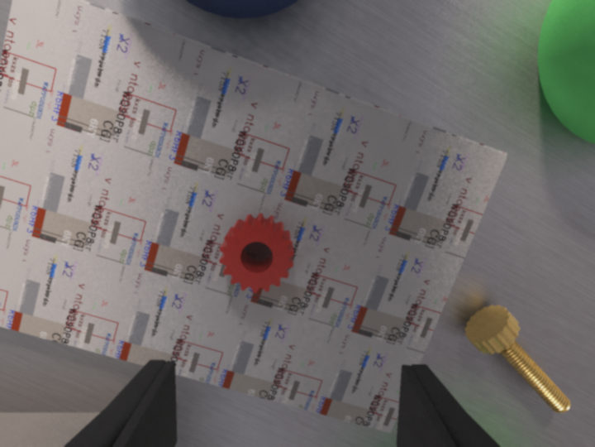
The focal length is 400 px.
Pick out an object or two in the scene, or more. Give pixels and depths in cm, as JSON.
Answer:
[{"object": "gear", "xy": [253, 267], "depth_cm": 17.2}, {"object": "book", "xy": [197, 158], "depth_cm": 17.4}, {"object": "bolt", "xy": [501, 334], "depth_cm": 18.8}]

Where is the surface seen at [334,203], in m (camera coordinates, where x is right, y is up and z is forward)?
(0.017, 0.009, 0.181)

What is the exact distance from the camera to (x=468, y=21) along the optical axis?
0.600 ft

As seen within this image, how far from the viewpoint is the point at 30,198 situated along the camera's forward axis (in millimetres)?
175

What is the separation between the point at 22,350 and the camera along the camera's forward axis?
0.669 ft

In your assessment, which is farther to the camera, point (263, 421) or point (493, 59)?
point (263, 421)

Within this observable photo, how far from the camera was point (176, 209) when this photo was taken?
0.18m

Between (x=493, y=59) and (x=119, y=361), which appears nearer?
(x=493, y=59)

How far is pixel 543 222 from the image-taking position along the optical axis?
0.20 meters

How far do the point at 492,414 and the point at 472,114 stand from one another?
0.16 m

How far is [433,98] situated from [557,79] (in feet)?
0.17

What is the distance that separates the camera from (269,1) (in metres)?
0.16

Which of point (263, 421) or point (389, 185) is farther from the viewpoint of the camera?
point (263, 421)

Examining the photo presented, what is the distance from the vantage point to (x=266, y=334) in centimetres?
19.1

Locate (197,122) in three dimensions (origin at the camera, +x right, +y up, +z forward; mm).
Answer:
(-43, 43, 171)

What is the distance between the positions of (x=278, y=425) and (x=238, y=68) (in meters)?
0.18

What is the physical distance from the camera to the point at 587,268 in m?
0.21

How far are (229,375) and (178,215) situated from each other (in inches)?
3.21
